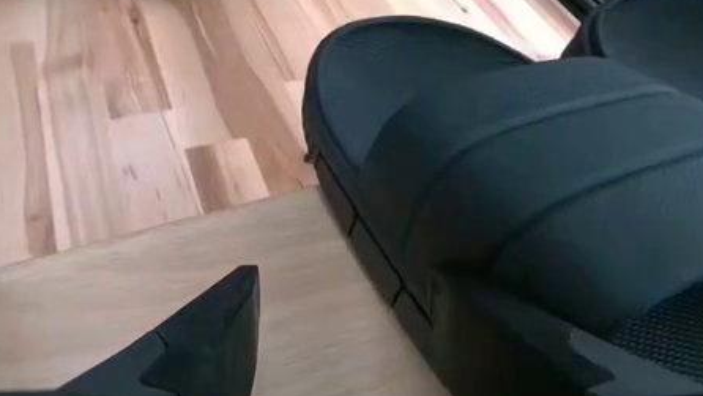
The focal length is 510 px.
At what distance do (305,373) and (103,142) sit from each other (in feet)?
0.907

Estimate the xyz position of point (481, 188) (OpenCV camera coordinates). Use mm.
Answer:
(25, -2, 103)

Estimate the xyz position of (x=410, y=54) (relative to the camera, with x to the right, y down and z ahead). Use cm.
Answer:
(2.0, -4.8, 17.5)

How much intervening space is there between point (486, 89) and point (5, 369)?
0.130m

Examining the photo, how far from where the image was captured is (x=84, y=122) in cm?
34.5

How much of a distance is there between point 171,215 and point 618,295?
0.908 feet

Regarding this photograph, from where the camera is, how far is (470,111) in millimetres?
115

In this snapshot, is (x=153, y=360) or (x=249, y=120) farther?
(x=249, y=120)

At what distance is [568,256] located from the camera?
9.4 cm

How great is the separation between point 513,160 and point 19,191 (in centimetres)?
31.2

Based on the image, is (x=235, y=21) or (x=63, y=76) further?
(x=235, y=21)

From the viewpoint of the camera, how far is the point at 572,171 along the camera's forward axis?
10.1cm

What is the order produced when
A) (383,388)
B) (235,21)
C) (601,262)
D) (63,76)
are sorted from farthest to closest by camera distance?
(235,21) > (63,76) > (383,388) > (601,262)

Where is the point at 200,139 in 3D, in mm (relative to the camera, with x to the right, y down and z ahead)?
(-108, -42, 357)

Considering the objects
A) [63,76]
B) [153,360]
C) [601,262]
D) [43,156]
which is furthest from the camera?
[63,76]

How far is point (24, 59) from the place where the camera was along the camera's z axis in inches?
14.51

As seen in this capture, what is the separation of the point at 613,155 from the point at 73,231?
29.3 cm

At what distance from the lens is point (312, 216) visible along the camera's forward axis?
0.499ft

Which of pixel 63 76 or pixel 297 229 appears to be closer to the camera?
pixel 297 229

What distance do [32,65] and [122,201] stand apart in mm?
150

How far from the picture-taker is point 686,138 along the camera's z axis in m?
0.108

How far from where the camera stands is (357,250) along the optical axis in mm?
146

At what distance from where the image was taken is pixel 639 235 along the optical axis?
0.094 m
